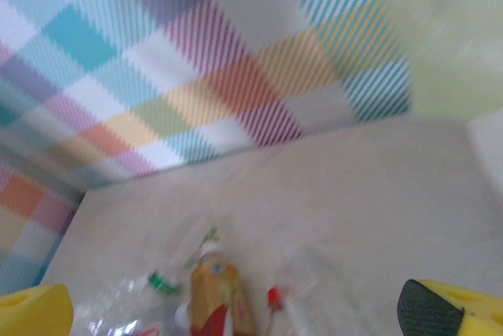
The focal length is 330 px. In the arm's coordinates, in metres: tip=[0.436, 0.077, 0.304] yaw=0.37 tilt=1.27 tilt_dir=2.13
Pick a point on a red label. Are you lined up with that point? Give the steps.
Red label: pixel (219, 311)
Where the gripper would land if it went straight down: below the image
Gap right in the image ≈ -0.161 m
Gap up in the image ≈ 0.104 m
Image right, in the arm's axes = (cos(yaw), sin(yaw)) = (cos(0.37), sin(0.37)) = (0.932, 0.362)
Image up, in the arm's axes = (-sin(yaw), cos(yaw)) = (-0.362, 0.932)
Move = gap right × image right + gap up × image up = -0.161 × (0.932, 0.362) + 0.104 × (-0.362, 0.932) = (-0.188, 0.039) m
Goal = tip + move = (0.436, 0.077) + (-0.188, 0.039) = (0.248, 0.116) m
Distance to move = √((-0.188)² + 0.039²) = 0.192 m
Lined up (within 0.02 m)? 0.192 ≥ 0.02, so no
